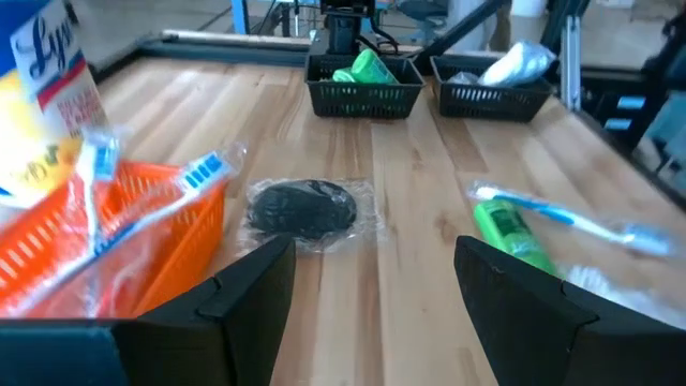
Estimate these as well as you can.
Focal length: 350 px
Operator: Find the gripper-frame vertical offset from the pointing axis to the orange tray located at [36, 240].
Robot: down 4.8 cm
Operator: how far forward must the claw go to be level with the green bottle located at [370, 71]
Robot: 37.2 cm
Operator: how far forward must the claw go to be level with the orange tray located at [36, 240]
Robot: 10.2 cm
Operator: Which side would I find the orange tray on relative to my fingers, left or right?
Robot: left
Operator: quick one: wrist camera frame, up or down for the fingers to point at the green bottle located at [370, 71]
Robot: up
